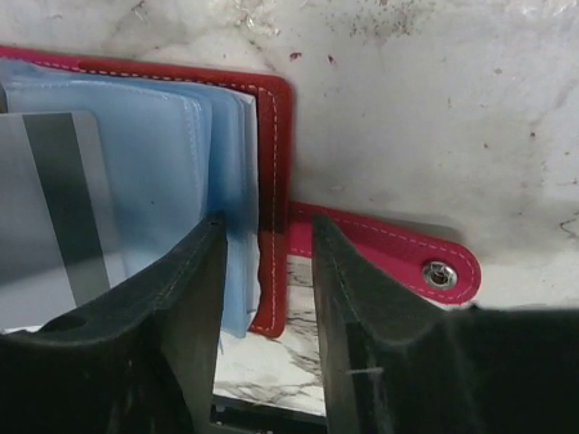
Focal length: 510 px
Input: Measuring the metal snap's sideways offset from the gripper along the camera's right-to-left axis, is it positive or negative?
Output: Negative
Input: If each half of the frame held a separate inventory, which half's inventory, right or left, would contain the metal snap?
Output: Right
